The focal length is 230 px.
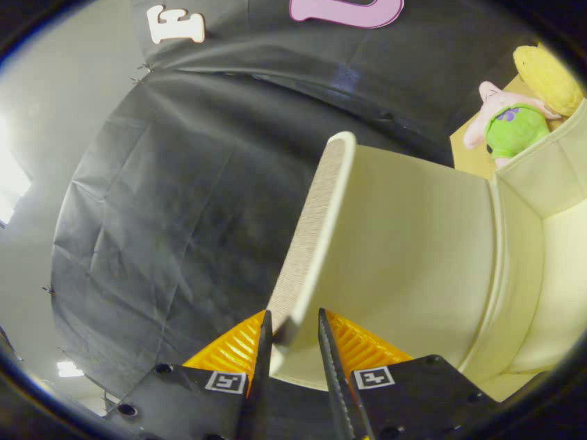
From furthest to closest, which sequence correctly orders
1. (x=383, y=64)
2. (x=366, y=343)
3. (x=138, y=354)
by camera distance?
(x=138, y=354) → (x=383, y=64) → (x=366, y=343)

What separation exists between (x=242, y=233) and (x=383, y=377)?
60.0cm

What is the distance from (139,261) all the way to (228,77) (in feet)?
2.69

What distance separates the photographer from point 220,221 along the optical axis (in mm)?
635

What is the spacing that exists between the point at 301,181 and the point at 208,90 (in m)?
0.56

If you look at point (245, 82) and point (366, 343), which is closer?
point (366, 343)

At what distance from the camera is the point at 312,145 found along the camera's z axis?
0.66 m

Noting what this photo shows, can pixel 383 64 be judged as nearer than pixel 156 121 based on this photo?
Yes

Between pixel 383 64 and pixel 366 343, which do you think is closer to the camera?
pixel 366 343

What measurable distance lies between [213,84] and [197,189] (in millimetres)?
485

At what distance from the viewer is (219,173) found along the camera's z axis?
0.65 metres

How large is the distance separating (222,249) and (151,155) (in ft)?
1.53

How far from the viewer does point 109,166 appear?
2.132 ft

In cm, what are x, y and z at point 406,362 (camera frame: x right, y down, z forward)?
(4.5, 6.5, 6.5)

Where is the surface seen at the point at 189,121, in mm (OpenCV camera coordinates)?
(-363, -399, 671)

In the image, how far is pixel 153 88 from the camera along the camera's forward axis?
0.70 m

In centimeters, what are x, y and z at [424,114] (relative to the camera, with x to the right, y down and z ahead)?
(40.8, -38.0, 55.7)

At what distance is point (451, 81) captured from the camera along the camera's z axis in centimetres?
40.3

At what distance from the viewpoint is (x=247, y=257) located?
62.5cm

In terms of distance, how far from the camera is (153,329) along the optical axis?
1.916 ft

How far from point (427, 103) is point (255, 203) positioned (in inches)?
25.13

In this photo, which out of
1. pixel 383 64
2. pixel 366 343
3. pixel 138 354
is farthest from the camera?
pixel 138 354

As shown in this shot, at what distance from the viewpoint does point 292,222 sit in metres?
0.64
